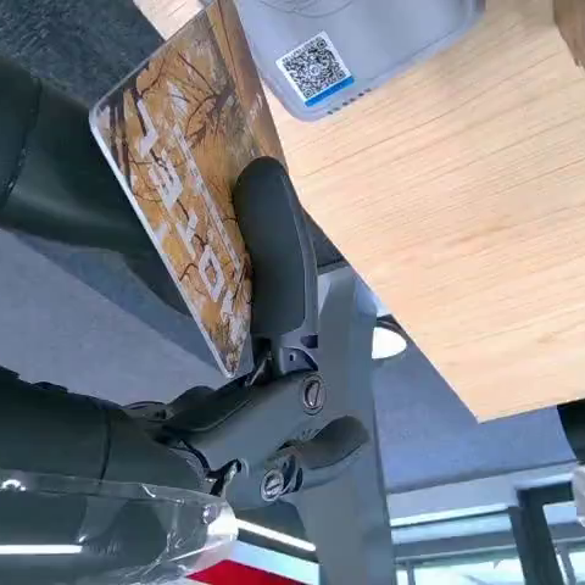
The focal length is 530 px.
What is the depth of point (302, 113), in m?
0.23
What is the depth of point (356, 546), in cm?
112.5
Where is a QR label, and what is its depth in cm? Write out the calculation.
Position in the image: (317, 67)
Endpoints: (298, 45), (330, 94)
Size in pixels = sqrt((330 - 298)**2 + (94 - 45)**2) = 59 px
True size ~ 2.3 cm
Depth = focal length * true size / size in pixels = 530 * 2.3 / 59 = 20.7 cm
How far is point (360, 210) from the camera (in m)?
0.31
